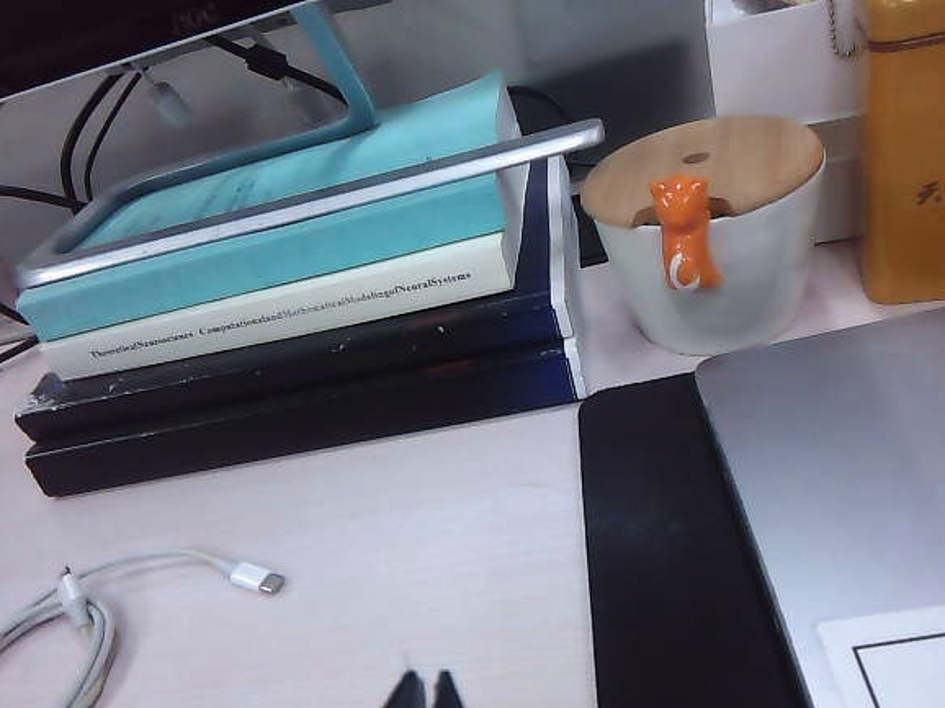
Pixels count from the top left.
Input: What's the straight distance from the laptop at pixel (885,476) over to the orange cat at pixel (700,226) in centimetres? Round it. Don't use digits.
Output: Eleven centimetres
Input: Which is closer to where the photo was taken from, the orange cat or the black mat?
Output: The black mat
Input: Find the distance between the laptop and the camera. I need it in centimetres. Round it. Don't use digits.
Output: Twenty-three centimetres
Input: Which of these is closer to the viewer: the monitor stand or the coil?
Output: The coil
